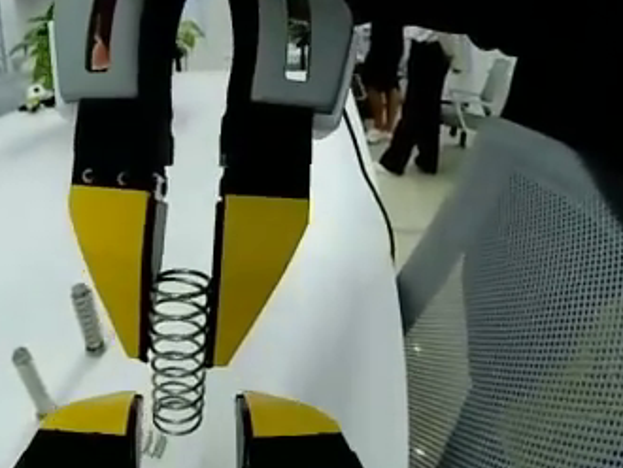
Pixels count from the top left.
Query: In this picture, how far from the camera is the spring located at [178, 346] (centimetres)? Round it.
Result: 10 centimetres
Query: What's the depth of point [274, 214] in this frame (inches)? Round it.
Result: 4 inches
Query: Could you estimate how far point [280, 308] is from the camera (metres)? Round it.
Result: 0.32 metres
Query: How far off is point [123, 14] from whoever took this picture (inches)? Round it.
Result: 3 inches
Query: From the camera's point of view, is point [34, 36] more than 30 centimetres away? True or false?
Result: True
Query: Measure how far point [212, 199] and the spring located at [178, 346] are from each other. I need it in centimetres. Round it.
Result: 41 centimetres
